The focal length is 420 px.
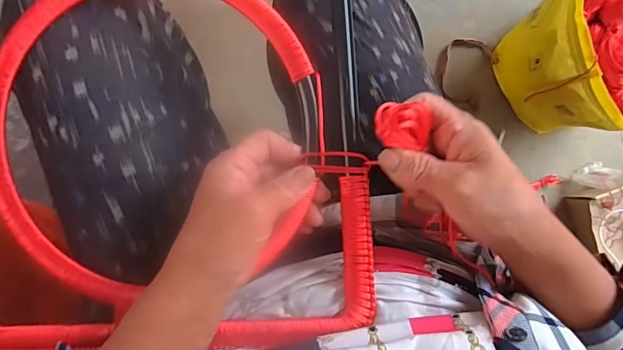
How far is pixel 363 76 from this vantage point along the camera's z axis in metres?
0.384

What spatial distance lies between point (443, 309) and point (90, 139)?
0.300 metres

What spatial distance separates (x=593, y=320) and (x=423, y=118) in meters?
0.185

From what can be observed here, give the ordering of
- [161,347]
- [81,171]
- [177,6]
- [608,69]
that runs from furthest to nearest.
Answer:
[177,6] → [608,69] → [81,171] → [161,347]

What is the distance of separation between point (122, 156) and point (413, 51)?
275 mm

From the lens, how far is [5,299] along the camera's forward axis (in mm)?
559

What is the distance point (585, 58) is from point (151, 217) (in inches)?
22.73

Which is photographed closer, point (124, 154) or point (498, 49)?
point (124, 154)

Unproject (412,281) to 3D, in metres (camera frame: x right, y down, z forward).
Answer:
(0.078, 0.080, 0.323)

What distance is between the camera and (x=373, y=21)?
0.391 metres

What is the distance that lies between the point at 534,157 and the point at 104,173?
29.44 inches

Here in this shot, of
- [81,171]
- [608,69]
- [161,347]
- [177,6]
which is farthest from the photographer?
[177,6]

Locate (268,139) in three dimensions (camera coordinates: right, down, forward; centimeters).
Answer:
(-3.1, -2.7, 32.5)

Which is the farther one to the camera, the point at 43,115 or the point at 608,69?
the point at 608,69

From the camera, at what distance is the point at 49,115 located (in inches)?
13.74

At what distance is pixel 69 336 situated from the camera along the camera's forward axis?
0.367 m

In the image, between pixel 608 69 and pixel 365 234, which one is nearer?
pixel 365 234

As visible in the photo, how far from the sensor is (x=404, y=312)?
30.9cm

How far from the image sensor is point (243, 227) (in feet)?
0.948

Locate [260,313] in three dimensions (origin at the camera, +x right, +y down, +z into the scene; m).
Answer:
(-0.038, 0.106, 0.341)

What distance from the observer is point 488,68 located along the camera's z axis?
0.773 m

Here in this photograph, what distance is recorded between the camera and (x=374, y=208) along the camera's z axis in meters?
0.373

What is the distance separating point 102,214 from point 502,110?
692 millimetres
